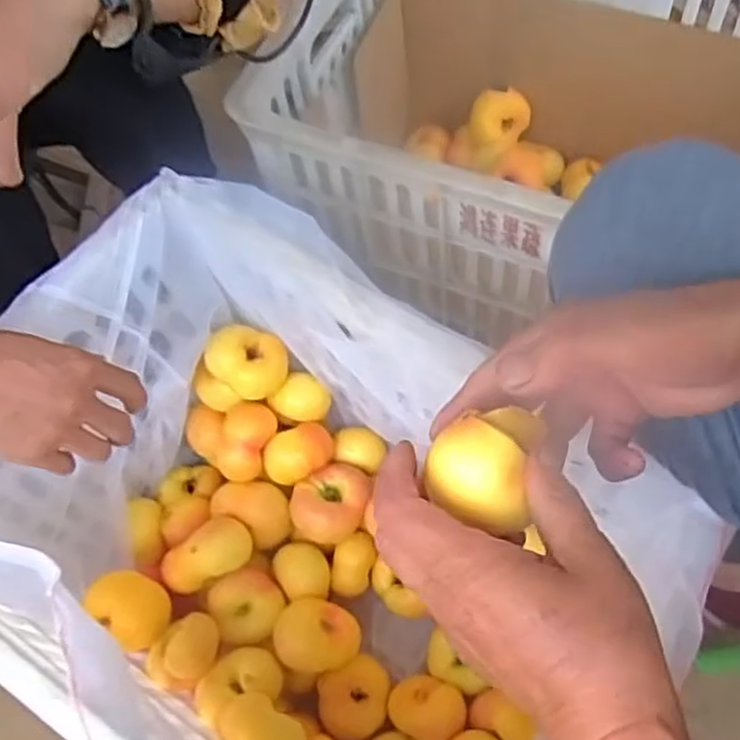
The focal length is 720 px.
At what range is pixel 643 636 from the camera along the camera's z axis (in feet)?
0.800

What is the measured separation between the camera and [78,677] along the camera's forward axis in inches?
17.32

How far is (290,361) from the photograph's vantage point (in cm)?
69.6

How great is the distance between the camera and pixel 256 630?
0.662m

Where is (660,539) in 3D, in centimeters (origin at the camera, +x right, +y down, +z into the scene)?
(19.2, 11.2, 45.2)

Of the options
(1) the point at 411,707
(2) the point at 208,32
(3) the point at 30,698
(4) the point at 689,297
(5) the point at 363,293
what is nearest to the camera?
(4) the point at 689,297

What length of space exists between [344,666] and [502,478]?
410 mm

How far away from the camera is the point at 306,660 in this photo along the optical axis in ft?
2.014

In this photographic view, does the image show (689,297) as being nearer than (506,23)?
Yes

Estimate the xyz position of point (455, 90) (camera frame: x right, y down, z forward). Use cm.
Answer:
(10.7, -33.0, 90.8)

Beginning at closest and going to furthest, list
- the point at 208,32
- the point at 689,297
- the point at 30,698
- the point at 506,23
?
the point at 689,297 → the point at 30,698 → the point at 208,32 → the point at 506,23

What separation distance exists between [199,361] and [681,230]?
1.553 ft

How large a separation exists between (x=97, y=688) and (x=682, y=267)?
0.411 metres

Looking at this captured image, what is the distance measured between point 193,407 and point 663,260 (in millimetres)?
524

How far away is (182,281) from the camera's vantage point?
667 millimetres

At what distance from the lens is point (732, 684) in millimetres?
639

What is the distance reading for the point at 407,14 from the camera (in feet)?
2.765

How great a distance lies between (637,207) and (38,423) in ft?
1.155

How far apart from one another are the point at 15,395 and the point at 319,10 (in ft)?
1.578

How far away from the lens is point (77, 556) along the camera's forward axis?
0.700 metres

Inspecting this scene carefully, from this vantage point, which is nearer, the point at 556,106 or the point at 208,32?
the point at 208,32

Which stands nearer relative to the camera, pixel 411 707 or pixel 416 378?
pixel 416 378

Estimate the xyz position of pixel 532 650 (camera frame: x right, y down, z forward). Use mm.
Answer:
(58, 101, 245)
